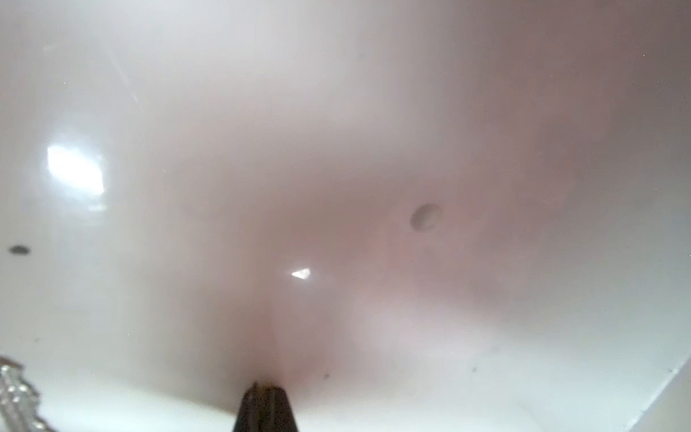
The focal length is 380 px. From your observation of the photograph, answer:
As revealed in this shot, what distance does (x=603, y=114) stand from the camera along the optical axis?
81 mm

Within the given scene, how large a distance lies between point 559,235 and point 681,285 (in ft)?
0.132

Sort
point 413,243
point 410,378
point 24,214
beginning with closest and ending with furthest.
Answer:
1. point 24,214
2. point 413,243
3. point 410,378

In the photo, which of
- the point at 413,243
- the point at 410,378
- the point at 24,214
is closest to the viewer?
the point at 24,214

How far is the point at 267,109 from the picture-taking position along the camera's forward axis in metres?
0.059

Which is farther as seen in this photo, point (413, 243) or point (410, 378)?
point (410, 378)

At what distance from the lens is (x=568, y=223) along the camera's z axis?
9.2 cm

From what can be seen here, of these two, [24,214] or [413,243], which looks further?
[413,243]

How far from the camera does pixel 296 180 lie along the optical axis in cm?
6.6

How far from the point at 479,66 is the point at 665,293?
8.0cm

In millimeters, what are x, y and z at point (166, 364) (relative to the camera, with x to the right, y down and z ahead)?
(-38, 30, 77)

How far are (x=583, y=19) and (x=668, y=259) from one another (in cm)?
6.2

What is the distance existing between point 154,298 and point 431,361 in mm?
68

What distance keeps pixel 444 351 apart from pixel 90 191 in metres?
0.087

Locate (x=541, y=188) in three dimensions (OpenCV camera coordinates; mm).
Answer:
(37, -5, 84)

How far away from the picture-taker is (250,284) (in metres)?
0.074

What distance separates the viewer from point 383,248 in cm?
8.1

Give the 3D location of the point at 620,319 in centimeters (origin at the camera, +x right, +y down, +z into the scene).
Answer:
(6.6, 2.4, 11.4)

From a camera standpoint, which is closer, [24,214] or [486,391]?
[24,214]

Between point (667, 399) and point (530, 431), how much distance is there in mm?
40

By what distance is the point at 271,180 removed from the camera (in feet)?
0.213

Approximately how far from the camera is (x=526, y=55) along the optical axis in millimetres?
70

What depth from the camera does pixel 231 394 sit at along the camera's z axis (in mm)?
87
